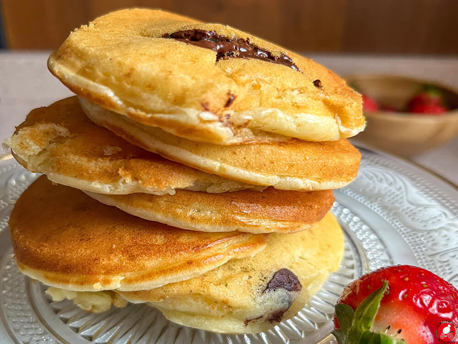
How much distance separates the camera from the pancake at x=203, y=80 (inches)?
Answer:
8.7 in
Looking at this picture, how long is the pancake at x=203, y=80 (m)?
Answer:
0.104 m
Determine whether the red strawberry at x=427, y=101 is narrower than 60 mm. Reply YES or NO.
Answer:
YES
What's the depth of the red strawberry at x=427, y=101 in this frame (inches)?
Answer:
17.9 in
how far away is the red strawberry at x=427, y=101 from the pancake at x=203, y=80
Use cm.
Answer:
27.0 cm
